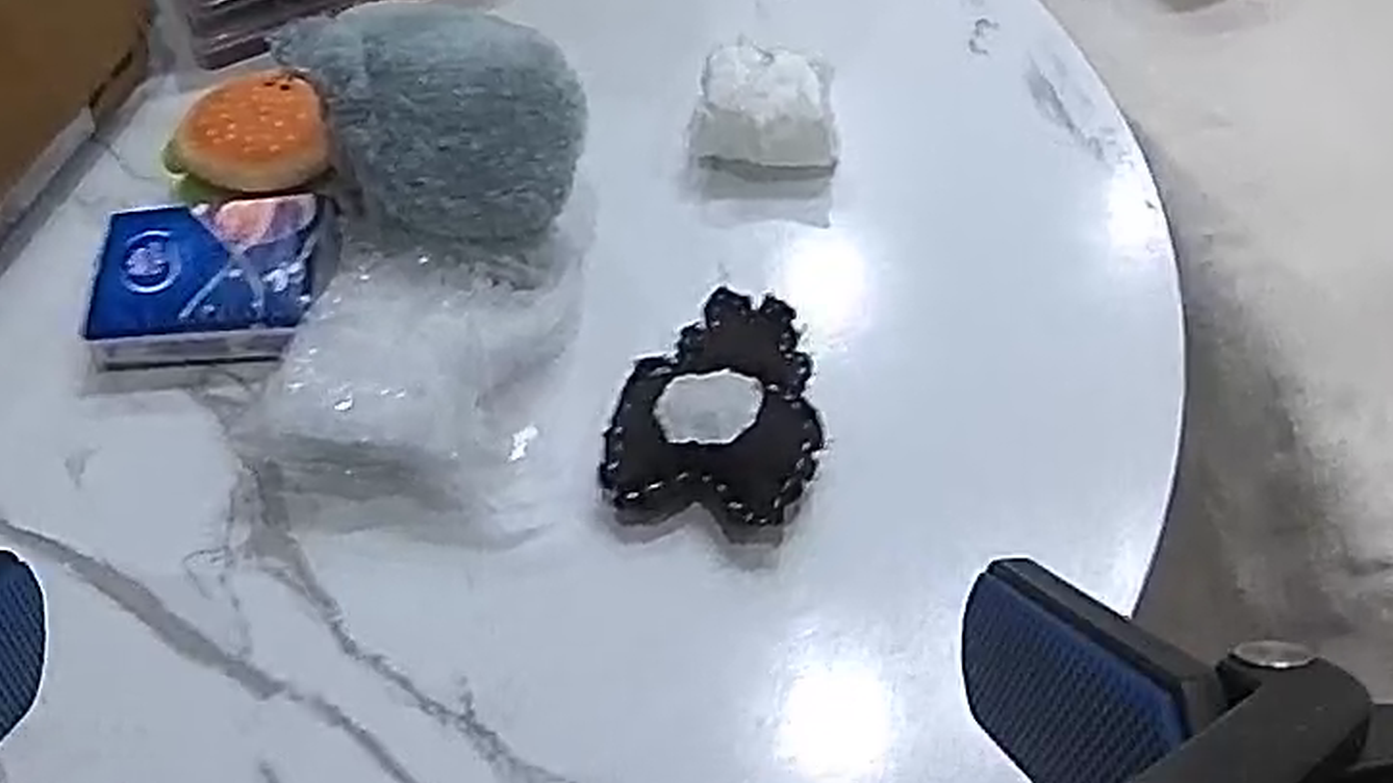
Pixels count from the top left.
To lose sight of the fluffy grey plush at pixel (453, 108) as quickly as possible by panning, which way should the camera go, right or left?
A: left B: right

B: right

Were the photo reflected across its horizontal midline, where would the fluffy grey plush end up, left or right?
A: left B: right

A: left

